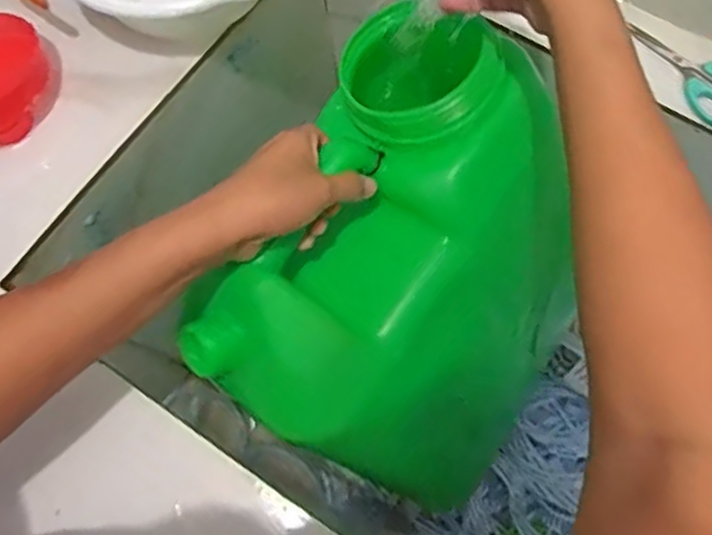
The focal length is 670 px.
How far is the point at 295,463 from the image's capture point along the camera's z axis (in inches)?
32.56

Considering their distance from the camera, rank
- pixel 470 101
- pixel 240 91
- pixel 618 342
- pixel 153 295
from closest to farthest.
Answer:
pixel 618 342 → pixel 153 295 → pixel 470 101 → pixel 240 91

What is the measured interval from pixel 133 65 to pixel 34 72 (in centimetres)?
8.5

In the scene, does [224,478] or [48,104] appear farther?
[48,104]

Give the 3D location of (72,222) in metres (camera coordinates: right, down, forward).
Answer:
(-0.223, -0.040, 0.531)

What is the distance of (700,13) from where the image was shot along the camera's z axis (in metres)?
0.57

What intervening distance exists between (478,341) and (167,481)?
23.8 centimetres

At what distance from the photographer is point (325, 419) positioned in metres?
0.44

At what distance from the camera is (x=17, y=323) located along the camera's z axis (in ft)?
1.14

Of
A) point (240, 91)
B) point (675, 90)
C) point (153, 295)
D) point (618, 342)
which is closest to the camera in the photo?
point (618, 342)

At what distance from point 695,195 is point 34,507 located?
17.15 inches

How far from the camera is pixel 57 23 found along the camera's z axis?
553 mm

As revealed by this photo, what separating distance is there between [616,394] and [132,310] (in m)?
0.25

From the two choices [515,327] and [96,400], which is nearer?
[96,400]

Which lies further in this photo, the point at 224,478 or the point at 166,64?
the point at 166,64

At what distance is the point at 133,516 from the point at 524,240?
32.8 cm

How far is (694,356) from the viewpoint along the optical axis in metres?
0.25

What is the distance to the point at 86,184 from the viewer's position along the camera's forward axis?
52.5cm

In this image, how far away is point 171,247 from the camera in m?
0.37

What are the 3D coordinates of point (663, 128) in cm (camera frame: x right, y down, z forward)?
(13.4, -6.2, 28.1)

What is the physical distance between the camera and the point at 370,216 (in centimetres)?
49.0

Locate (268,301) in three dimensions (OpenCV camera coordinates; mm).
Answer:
(-53, 17, 419)

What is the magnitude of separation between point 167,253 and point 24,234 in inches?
8.09
